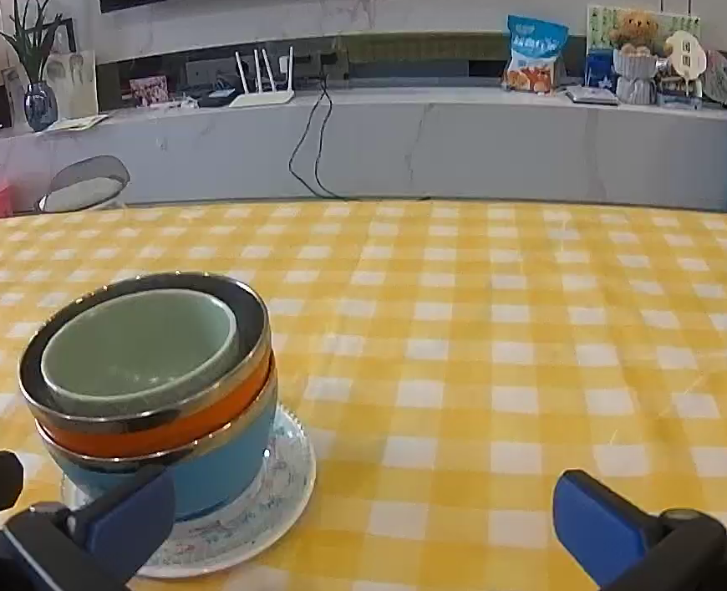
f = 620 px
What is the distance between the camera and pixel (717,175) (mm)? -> 1671 mm
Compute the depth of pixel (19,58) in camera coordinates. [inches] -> 78.9 in
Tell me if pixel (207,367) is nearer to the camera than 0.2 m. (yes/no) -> no
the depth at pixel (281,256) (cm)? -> 61.1 cm
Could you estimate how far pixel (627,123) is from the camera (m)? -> 1.676 m
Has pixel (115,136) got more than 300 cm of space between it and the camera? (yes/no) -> no
